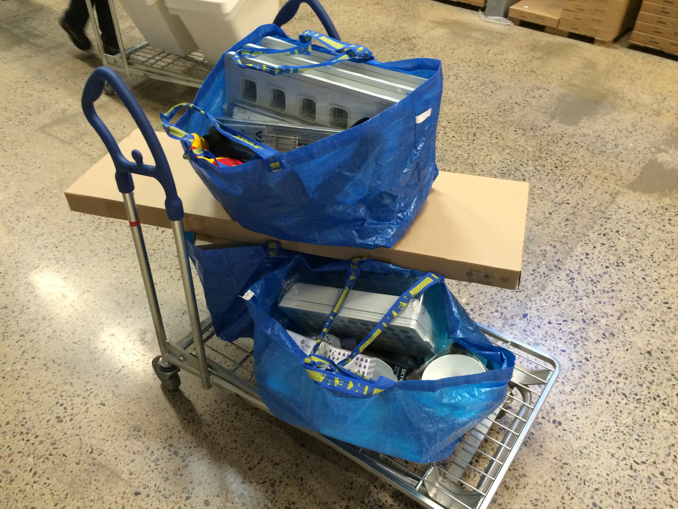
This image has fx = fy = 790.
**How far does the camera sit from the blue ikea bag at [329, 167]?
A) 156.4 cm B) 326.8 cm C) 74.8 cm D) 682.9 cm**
A) 156.4 cm

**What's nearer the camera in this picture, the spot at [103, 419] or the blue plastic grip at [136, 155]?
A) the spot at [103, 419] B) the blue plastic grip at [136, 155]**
B) the blue plastic grip at [136, 155]

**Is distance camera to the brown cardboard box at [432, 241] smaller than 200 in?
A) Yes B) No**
A) Yes

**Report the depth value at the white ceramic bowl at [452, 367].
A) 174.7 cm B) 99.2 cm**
A) 174.7 cm

